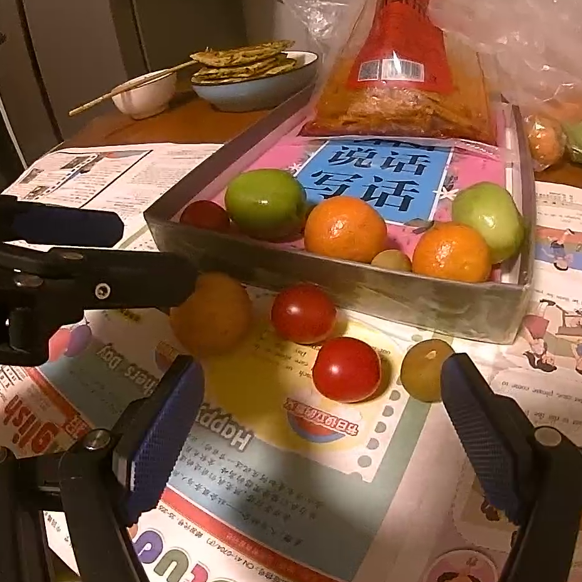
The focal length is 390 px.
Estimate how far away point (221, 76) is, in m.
0.482
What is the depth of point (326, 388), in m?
0.151
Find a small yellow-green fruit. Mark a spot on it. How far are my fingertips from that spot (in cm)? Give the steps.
Where the fingertips would meet: at (328, 363), depth: about 12.9 cm
Small yellow-green fruit: at (425, 370), depth: about 14.6 cm
Forward = object depth - fingertip depth = 14.6 - 12.9 = 1.7 cm
Right of the fingertips: about 3.9 cm
Down from the fingertips: about 0.9 cm
Straight-line distance = sqrt(forward^2 + right^2 + down^2) = sqrt(1.7^2 + 3.9^2 + 0.9^2) = 4.3 cm
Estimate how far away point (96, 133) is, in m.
0.524
